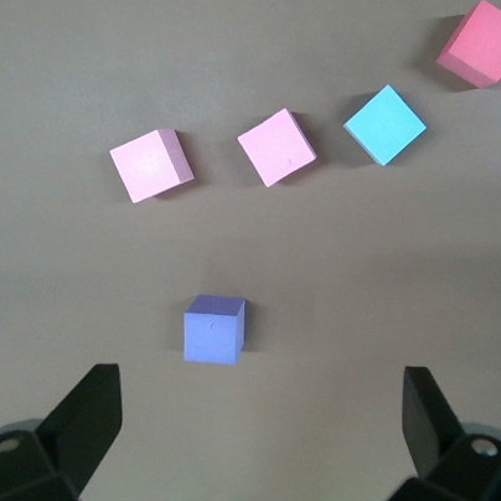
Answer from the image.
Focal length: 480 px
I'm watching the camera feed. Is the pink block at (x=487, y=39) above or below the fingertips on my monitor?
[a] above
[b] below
[a]
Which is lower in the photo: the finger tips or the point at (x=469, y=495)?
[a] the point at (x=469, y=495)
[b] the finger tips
[a]
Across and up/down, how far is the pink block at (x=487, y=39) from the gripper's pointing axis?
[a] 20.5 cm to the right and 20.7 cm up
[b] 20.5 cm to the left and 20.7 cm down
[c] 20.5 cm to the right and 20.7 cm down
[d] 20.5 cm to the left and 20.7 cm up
[a]
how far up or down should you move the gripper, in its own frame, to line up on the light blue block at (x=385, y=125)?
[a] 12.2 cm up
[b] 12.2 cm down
[a]
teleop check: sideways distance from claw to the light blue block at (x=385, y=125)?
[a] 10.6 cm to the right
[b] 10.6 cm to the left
[a]
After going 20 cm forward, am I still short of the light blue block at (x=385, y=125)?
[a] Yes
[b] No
[a]
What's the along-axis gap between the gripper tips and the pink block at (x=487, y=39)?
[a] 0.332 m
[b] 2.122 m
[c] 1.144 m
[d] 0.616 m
[a]
